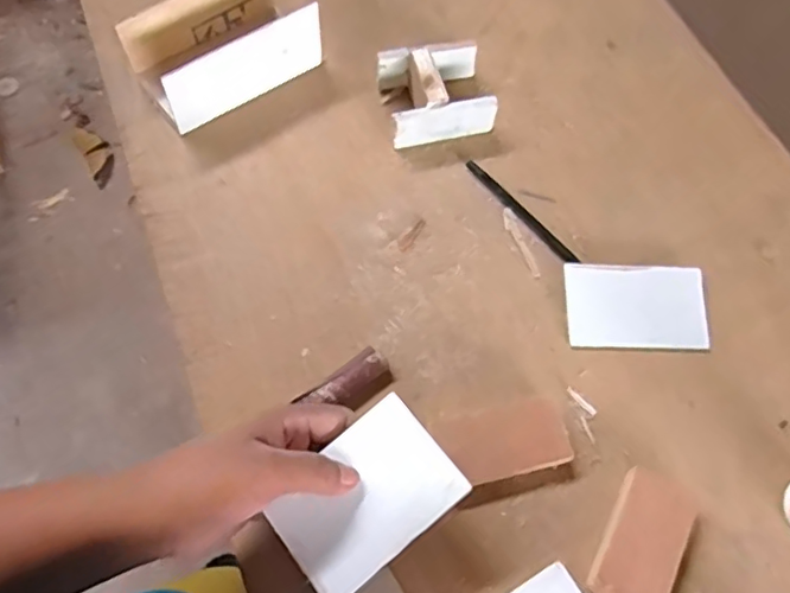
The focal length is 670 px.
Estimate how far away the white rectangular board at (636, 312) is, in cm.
50.6
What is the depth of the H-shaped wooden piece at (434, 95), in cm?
57.0
